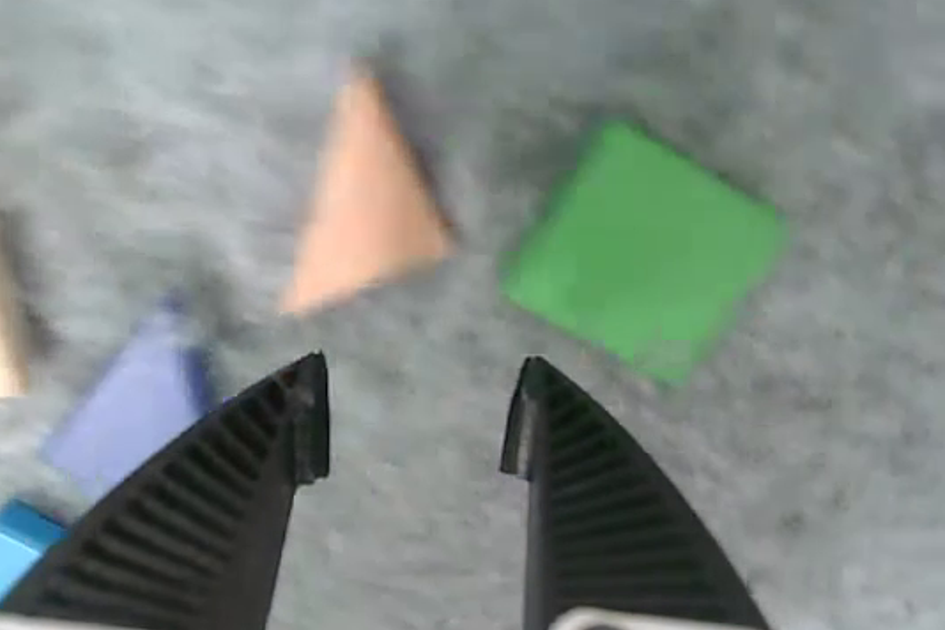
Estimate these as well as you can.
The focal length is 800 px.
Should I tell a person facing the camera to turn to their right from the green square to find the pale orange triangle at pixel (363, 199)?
Yes.
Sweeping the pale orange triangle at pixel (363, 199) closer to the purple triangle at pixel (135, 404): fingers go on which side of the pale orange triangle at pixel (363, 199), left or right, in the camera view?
Right.
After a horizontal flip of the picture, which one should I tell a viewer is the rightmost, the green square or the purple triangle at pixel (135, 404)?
The purple triangle.
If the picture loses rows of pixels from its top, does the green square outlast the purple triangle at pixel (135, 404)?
No.
